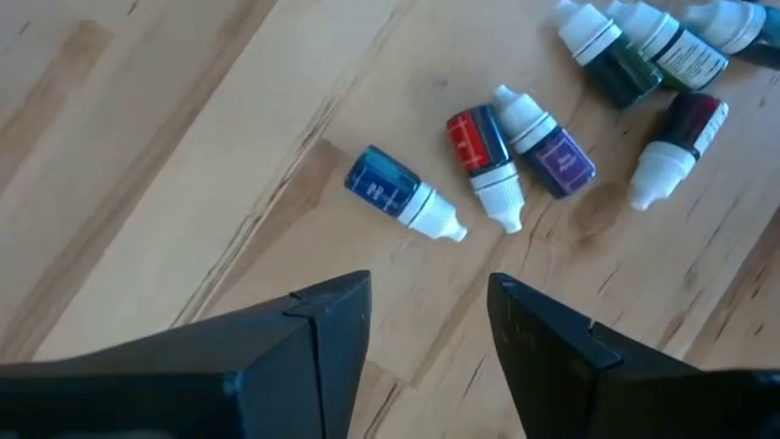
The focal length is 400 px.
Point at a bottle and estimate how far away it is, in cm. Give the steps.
Location: (380, 181)
Edge pixels: (355, 163), (464, 236)
Size in pixels = sqrt((464 - 355)^2 + (236 - 163)^2) = 131 px
True size ≈ 4.8 cm
Distance from the camera = focal length * true size / size in pixels = 400 * 4.8 / 131 = 14.7 cm
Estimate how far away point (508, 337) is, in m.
0.091
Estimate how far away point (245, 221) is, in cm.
15.8
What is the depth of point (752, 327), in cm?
16.8
